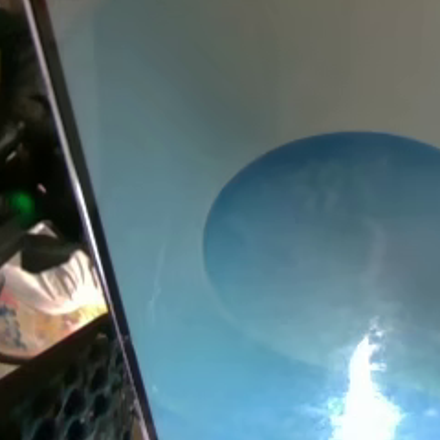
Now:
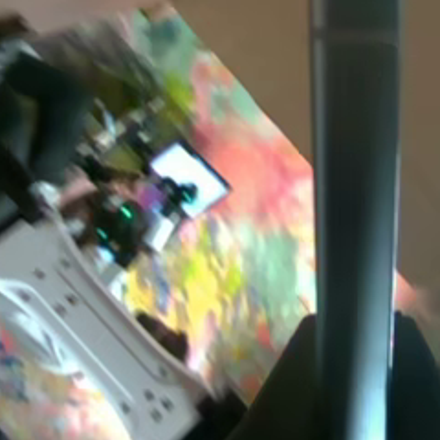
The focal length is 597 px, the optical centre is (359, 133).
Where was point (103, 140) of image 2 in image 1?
hidden
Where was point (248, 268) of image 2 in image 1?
hidden
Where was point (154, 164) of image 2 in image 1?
hidden
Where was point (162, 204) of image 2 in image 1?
hidden
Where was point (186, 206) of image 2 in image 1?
hidden
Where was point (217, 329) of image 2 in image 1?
hidden
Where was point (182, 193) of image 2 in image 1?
hidden
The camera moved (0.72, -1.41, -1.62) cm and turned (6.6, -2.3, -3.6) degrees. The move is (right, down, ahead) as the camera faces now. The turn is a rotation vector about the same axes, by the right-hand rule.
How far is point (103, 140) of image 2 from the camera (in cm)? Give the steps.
In image 1: hidden, so can't triangulate
Depth by eye ≈ 209.4 cm
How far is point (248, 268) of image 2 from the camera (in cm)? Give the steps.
In image 1: hidden, so can't triangulate
Depth by eye ≈ 289.6 cm
